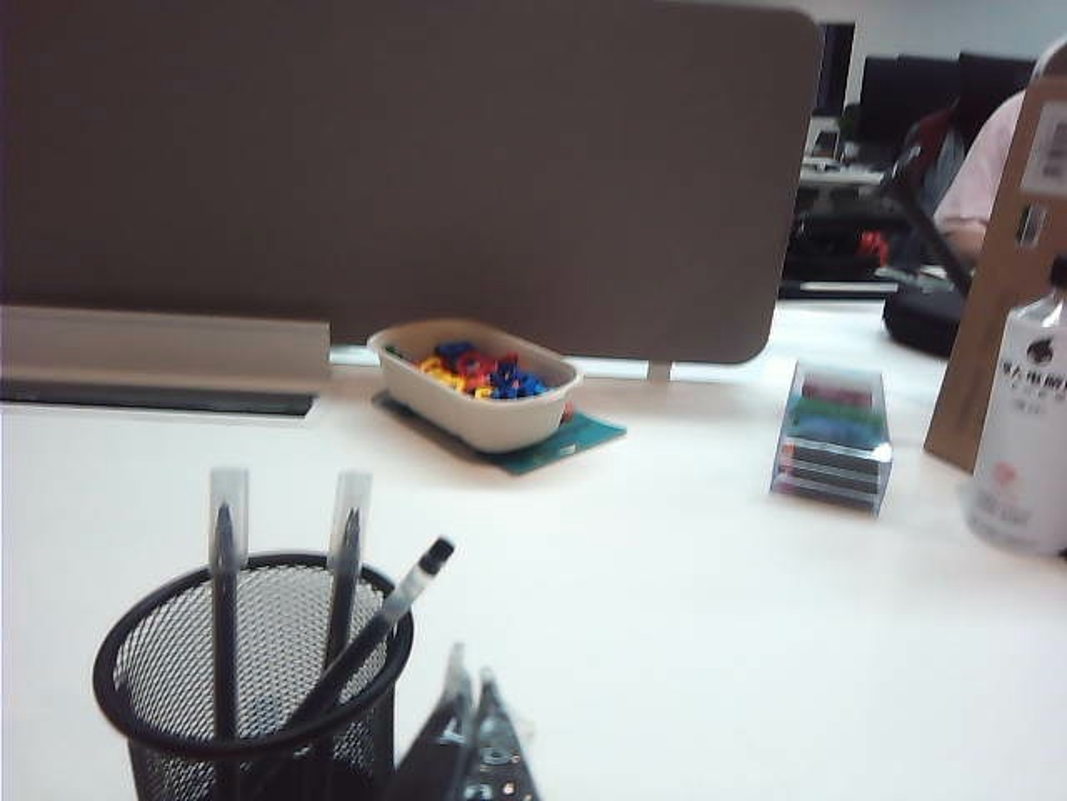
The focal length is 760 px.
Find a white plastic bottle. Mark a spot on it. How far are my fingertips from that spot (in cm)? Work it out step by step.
Where the fingertips would meet: at (472, 693), depth ≈ 9.6 cm
White plastic bottle: at (1017, 499), depth ≈ 48.1 cm
Ahead = object depth − fingertip depth = 48.1 − 9.6 = 38.5 cm
Right of the fingertips ≈ 30.8 cm
Down from the fingertips ≈ 2.7 cm
Distance = √(ahead² + right² + down²) = √(38.5² + 30.8² + 2.7²) = 49.4 cm
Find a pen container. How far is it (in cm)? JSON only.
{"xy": [154, 680], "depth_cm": 24.2}
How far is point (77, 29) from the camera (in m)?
0.62
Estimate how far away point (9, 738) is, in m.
0.31
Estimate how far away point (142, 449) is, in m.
0.55
